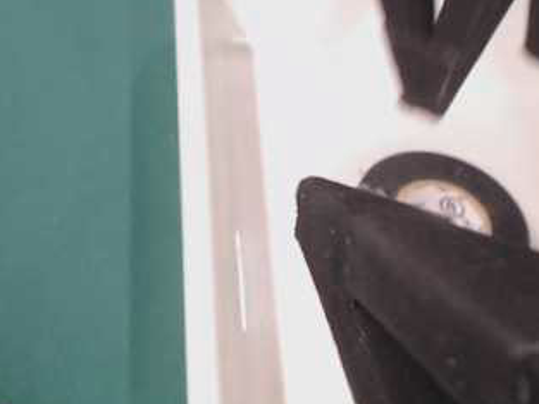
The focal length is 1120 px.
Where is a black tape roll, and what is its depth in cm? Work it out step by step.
Pixel: (438, 183)
Edge pixels: (380, 161), (524, 218)
Span in the image = √((524 - 380)² + (218 - 161)²) = 155 px
Real span ≈ 5.7 cm
Depth = focal length · real span / span in the image = 1120 · 5.7 / 155 = 41.2 cm
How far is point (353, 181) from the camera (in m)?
0.446
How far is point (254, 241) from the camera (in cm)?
41.9
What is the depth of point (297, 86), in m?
0.474
